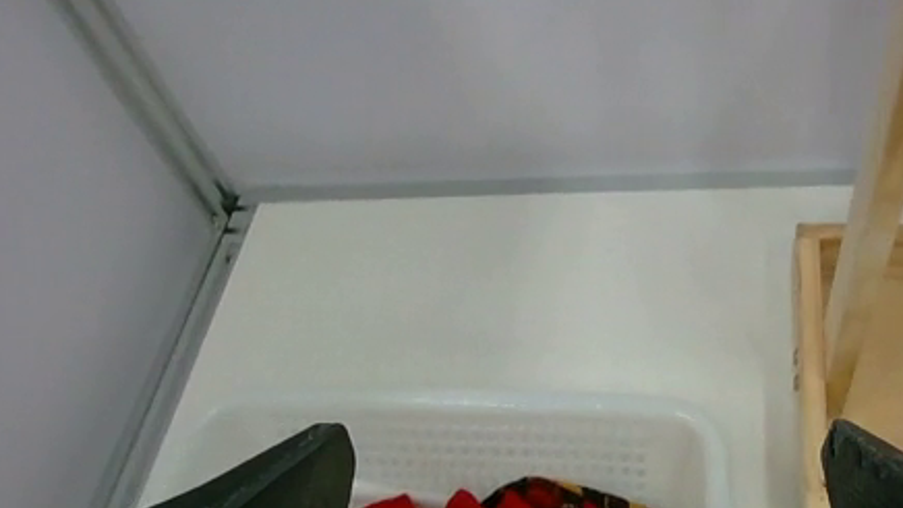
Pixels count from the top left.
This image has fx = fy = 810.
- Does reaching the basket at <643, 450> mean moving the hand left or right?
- right
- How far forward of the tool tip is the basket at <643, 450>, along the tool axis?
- ~0.191 m
